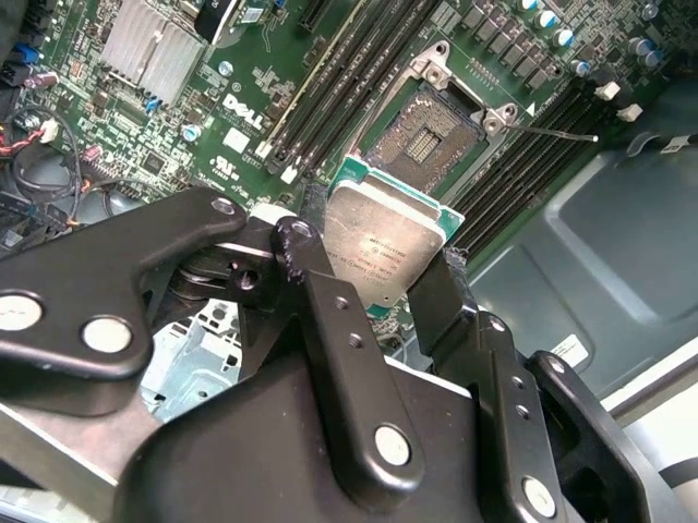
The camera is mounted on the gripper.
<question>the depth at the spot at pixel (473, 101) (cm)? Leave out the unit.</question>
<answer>25.4</answer>
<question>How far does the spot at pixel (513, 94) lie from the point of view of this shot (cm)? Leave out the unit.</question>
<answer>25.3</answer>
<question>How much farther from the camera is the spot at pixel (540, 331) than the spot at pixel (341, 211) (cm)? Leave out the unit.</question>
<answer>8.8</answer>
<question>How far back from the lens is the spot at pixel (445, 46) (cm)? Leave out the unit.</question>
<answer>24.1</answer>
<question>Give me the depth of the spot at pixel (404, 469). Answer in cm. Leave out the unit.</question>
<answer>6.0</answer>
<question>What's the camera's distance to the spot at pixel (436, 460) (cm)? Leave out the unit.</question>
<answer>7.4</answer>
